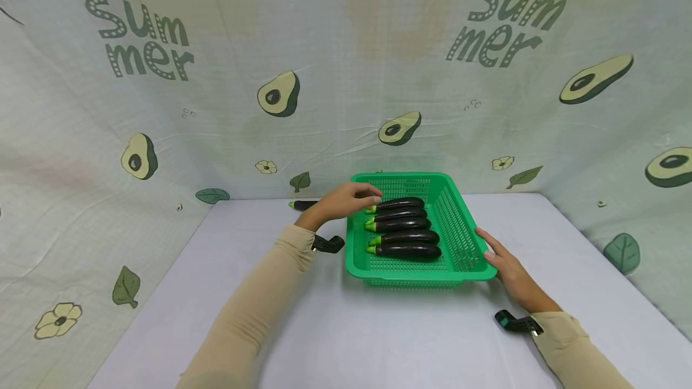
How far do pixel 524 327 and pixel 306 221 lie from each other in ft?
1.356

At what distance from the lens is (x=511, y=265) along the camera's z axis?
42.7cm

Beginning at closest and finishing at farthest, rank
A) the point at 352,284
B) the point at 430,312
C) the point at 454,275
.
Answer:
the point at 454,275
the point at 430,312
the point at 352,284

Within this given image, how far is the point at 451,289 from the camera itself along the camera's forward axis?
506mm

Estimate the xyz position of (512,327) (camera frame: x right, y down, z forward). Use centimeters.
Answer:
(28.6, 25.1, 42.3)

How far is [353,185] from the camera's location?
48.2cm

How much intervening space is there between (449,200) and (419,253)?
16.8cm

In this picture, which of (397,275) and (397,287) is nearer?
(397,275)

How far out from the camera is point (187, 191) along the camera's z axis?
670 mm

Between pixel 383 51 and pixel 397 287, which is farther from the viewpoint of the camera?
pixel 397 287

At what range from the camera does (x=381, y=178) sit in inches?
27.14

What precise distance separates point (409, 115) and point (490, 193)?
1.420 feet

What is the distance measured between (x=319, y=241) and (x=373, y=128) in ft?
1.040

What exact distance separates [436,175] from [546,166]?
29.3 centimetres

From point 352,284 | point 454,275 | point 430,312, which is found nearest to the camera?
point 454,275

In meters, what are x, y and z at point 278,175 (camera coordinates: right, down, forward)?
(-0.189, -0.060, 0.705)

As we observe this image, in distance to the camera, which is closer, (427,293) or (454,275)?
(454,275)

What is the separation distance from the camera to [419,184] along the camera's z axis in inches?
27.63

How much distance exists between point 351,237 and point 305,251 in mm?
124

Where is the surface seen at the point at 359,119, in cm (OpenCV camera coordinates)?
(3.2, -18.7, 55.6)

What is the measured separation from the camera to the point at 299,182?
719 mm

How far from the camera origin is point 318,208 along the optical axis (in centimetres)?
44.4

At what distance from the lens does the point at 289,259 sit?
0.390 metres
